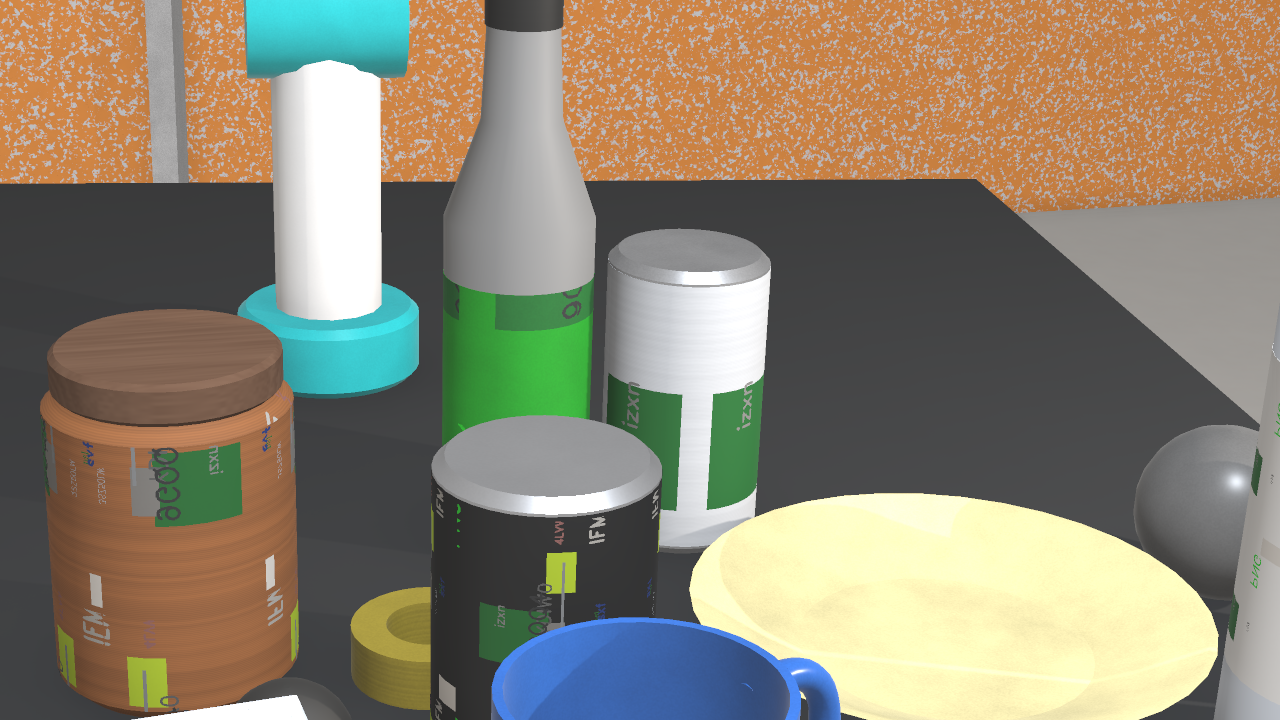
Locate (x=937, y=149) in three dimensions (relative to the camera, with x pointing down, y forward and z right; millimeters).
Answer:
(-374, 3606, 529)

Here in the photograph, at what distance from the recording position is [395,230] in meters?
1.242

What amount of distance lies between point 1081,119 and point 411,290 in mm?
2735

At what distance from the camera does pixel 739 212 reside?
1.308 m

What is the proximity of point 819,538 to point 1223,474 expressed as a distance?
16.0 centimetres

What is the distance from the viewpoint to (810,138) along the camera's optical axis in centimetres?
351.8

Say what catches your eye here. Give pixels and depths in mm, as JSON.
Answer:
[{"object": "bottle", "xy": [518, 239], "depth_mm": 772}, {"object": "can", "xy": [690, 372], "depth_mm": 804}]

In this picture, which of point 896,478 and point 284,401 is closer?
point 284,401

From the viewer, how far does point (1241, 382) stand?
2921mm

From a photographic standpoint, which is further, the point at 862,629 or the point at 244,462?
the point at 862,629

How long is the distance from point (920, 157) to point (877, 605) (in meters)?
2.875

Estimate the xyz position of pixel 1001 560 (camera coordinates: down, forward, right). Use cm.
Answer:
(8.1, 81.9, 14.6)

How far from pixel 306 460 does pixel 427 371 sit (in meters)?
0.124

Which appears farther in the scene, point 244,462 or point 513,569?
point 244,462

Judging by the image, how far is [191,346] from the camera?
68.9cm

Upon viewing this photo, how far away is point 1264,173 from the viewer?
3.848m

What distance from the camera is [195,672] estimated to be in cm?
68.9

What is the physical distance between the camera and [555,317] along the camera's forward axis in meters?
0.788
